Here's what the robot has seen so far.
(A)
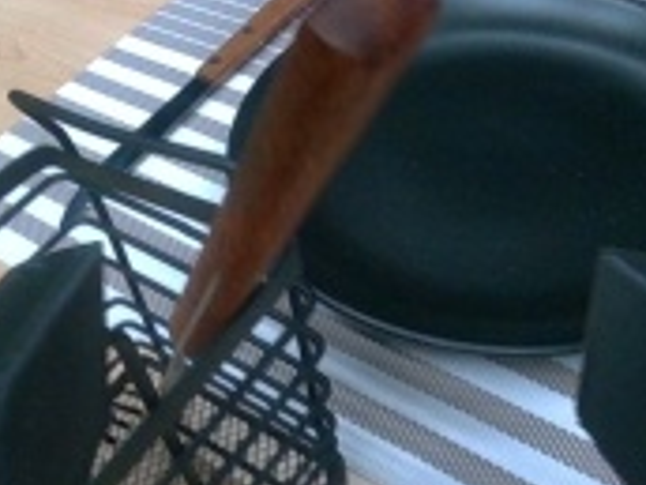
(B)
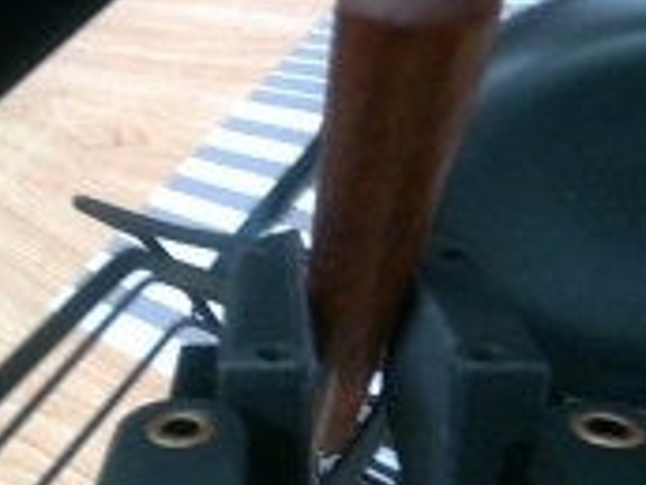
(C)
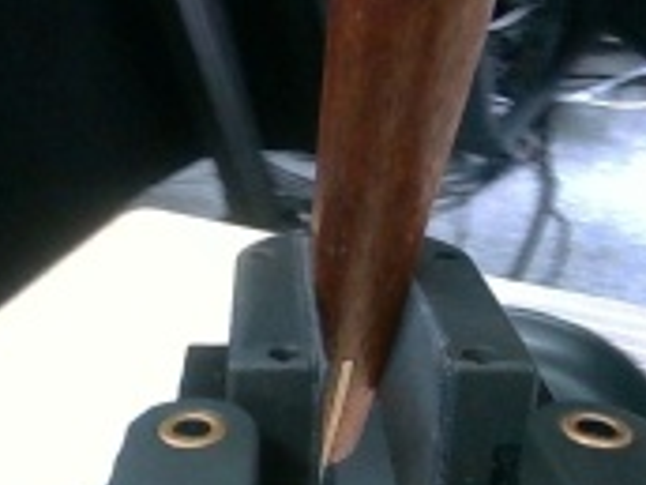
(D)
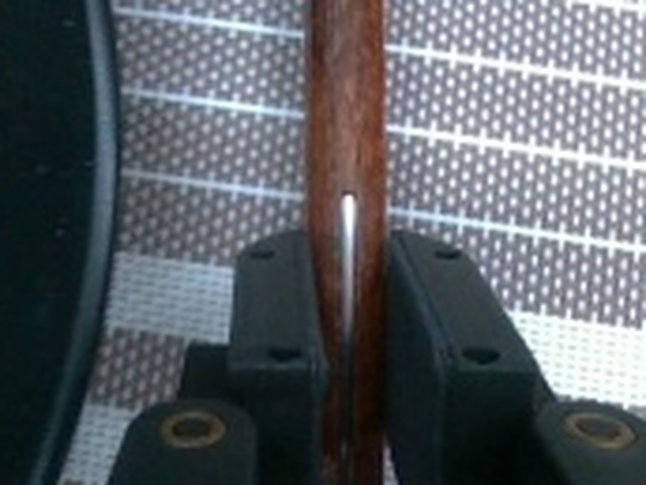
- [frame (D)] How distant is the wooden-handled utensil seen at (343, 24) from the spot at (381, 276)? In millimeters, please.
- Approx. 29 millimetres
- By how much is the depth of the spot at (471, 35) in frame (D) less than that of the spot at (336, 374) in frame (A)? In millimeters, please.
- 160 millimetres
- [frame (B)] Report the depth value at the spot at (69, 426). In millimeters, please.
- Approx. 311 millimetres
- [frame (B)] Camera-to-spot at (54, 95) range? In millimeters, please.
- Approx. 514 millimetres
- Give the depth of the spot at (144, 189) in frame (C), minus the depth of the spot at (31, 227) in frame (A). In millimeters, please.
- 1256 millimetres
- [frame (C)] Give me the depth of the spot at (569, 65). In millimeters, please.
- Approx. 1966 millimetres
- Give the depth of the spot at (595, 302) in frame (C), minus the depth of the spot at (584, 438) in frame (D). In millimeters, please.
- 446 millimetres
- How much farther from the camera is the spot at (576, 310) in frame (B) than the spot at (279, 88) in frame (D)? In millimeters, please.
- 140 millimetres
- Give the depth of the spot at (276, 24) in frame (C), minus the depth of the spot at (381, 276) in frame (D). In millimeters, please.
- 1441 millimetres
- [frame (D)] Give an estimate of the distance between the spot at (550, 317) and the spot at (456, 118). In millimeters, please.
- Approx. 33 millimetres
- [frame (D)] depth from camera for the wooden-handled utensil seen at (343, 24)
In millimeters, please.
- Approx. 96 millimetres
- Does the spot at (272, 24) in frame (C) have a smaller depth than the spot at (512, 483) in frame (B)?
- No
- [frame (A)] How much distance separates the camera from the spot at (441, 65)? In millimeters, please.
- Approx. 375 millimetres
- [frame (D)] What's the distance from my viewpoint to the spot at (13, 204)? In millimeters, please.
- Approx. 99 millimetres
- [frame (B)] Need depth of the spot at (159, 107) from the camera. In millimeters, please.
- Approx. 459 millimetres
